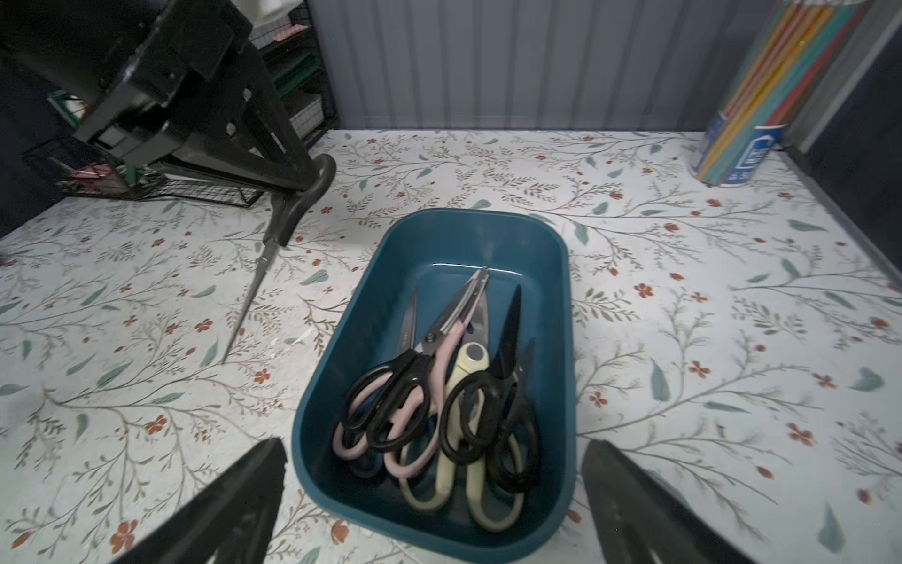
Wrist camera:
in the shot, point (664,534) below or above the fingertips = Below.
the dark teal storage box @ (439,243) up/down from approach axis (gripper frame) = Down 3.4 centimetres.
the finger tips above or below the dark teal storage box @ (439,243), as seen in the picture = Below.
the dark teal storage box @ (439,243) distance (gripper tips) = 25.8 centimetres.
